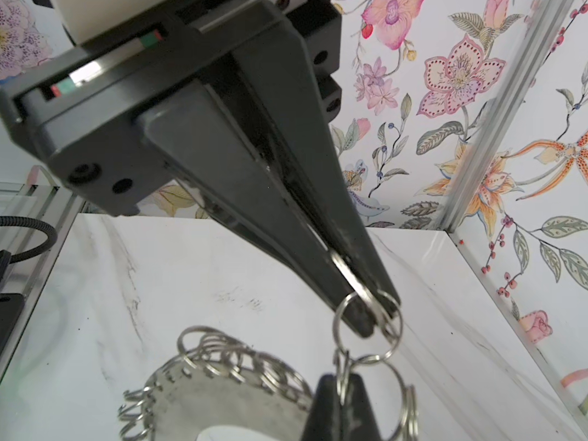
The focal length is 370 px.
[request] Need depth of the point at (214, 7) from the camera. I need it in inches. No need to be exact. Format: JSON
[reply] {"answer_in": 4}
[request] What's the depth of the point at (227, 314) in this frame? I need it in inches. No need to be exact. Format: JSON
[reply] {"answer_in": 21}
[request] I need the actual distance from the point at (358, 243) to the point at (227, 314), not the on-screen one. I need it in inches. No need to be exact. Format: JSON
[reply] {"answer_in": 18}
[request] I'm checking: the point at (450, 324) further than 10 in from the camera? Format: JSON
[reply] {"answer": true}
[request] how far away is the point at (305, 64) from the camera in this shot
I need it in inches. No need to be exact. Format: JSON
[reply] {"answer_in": 4}
